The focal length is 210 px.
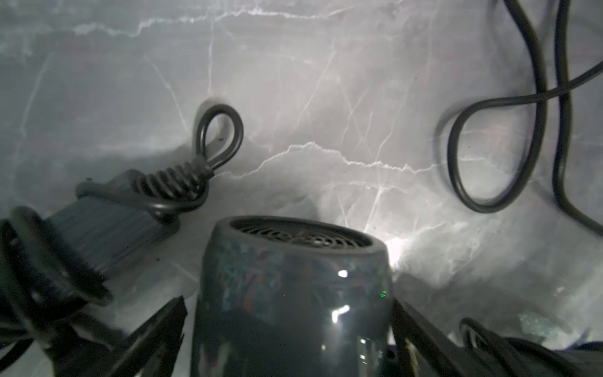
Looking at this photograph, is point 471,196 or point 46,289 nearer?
point 46,289

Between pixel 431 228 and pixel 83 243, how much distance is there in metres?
0.18

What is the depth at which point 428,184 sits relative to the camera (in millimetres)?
132

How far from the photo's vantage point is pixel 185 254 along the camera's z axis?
0.12 meters

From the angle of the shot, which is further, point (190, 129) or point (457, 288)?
point (457, 288)

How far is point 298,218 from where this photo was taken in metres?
0.12

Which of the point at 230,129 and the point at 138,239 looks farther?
the point at 230,129

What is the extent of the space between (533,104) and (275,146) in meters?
0.17

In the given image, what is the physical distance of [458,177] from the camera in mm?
131

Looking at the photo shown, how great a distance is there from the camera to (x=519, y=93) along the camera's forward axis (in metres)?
0.14

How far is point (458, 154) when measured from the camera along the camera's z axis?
13.4cm

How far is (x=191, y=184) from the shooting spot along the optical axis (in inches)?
3.96

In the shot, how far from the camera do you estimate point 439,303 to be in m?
0.14

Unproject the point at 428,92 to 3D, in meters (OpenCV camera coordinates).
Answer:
(0.086, -0.057, 0.131)

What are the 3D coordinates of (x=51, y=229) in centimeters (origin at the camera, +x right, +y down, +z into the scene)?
(-9.1, 1.4, 8.0)

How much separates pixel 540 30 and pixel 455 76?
6.8cm

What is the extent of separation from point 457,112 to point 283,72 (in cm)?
11.2

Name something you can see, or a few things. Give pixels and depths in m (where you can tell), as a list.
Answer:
- table (487,148): 0.136 m
- barrel (294,294)
